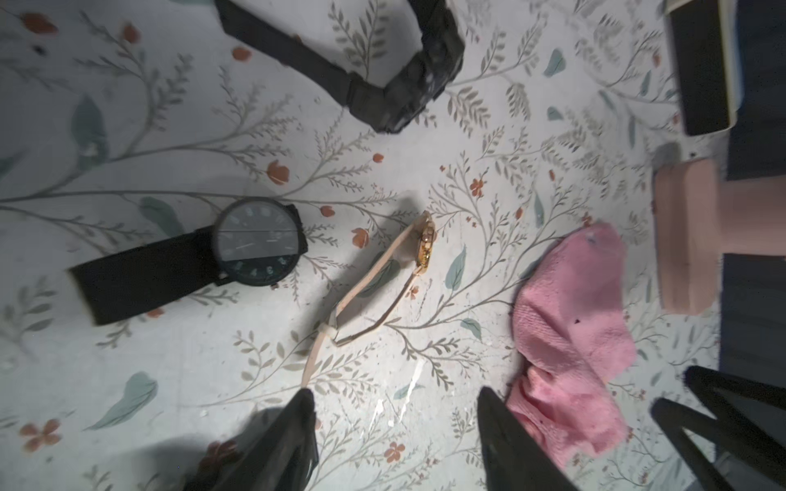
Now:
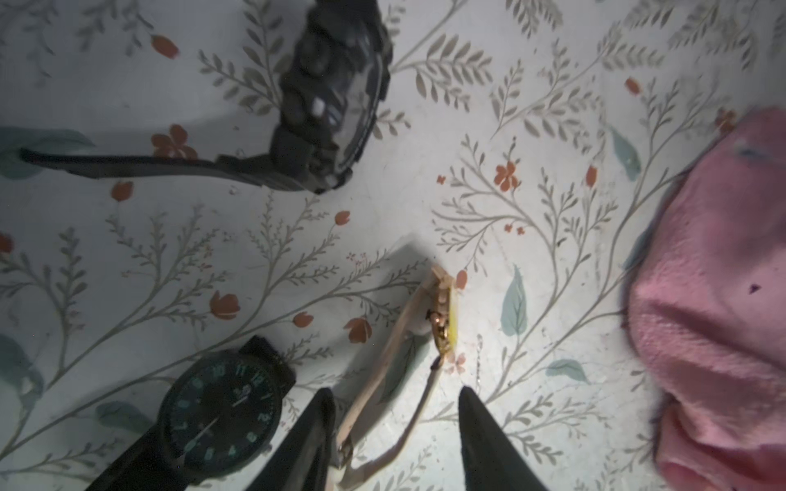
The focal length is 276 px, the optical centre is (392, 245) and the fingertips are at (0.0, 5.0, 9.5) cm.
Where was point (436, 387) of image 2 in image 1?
[399, 302]
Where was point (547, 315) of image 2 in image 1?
[472, 285]
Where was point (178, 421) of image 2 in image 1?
[226, 230]
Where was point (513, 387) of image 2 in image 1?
[439, 324]
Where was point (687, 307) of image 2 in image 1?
[545, 310]
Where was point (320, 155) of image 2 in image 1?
[411, 104]
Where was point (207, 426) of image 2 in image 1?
[244, 245]
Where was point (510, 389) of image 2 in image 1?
[437, 324]
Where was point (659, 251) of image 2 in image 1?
[540, 272]
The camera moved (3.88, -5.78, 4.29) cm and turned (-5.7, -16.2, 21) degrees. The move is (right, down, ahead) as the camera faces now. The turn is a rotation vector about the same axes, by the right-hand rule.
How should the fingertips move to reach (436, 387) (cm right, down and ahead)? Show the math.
Same point in image 1: (399, 302)
Lens distortion: small
Corrected for the turn = (399, 302) rotated by (5.7, 16.2, -21) degrees = (494, 256)
Shift in y = 256 - 387 = -131 px
Pixels from centre = 256 - 245 = 11 px
Depth = (focal length · move down - pixels from centre · move ahead) / shift = (276 · (-5.78) - 11 · 4.29) / (-131) = (-1595.28 - 47.19) / (-131) = -1642.47 / (-131) = 12.5 cm
Right of the camera ≈ 2.0 cm
Down from the camera ≈ 6.1 cm
From the fingertips = (right, down, depth) - fingertips = (2.0, 6.1, 12.5) - (0.0, 5.0, 9.5) = (2.0, 1.1, 3.0) cm
Is that point where the fingertips would close? no
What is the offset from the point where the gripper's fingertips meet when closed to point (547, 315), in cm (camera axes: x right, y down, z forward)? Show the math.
Same point in image 1: (472, 285)
Lens distortion: small
Corrected for the turn = (472, 285) rotated by (5.7, 16.2, -21) degrees = (570, 210)
Shift in y = 210 - 315 = -105 px
Pixels from centre = 210 - 245 = -35 px
Depth = (focal length · move down - pixels from centre · move ahead) / shift = (276 · (-5.78) - (-35) · 4.29) / (-105) = (-1595.28 - (-150.15)) / (-105) = -1445.13 / (-105) = 13.8 cm
Right of the camera ≈ 7.8 cm
Down from the camera ≈ 3.3 cm
From the fingertips = (right, down, depth) - fingertips = (7.8, 3.3, 13.8) - (0.0, 5.0, 9.5) = (7.8, -1.7, 4.3) cm
Is that point where the fingertips would close? no
